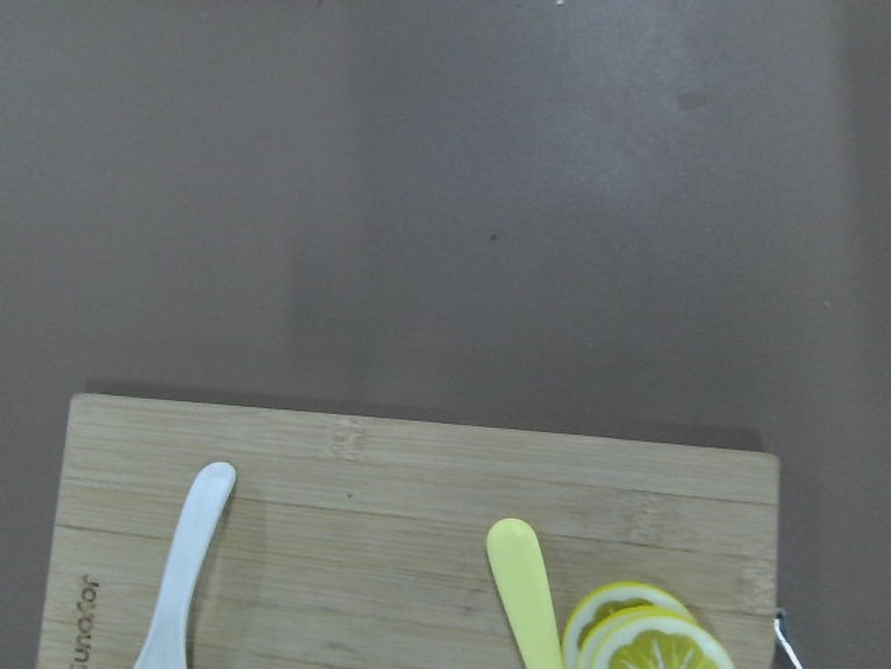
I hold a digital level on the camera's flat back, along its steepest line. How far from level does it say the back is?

11 deg

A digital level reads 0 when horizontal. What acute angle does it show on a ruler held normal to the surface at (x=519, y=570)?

89 deg

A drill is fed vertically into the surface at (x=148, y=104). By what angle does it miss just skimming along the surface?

90 deg

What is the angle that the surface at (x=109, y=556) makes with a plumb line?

90 deg

